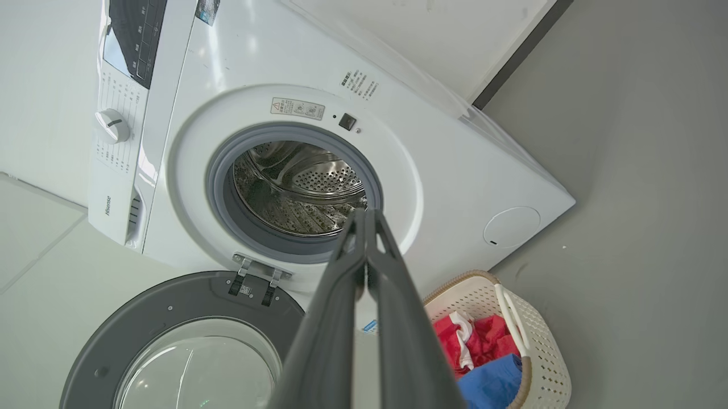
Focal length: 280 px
If I'm looking through this camera, how far away is pixel <126, 157>? (in mm) Format: JSON
Answer:
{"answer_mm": 489}
Pixel <58, 166> and pixel <656, 337>: which is further from the camera? Format: JSON
Answer:
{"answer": "pixel <58, 166>"}
Is the dial at <112, 125> at a shallower depth than pixel <163, 220>? Format: JSON
Answer:
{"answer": true}
how far away is pixel <191, 57> from the camera in this shot
(in mm) Format: JSON
Answer:
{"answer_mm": 382}
Camera distance of pixel <234, 21>? (in mm) Format: JSON
Answer:
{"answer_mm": 355}
Depth of pixel <205, 84> from the viewer? (in mm) Format: JSON
Answer:
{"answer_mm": 402}
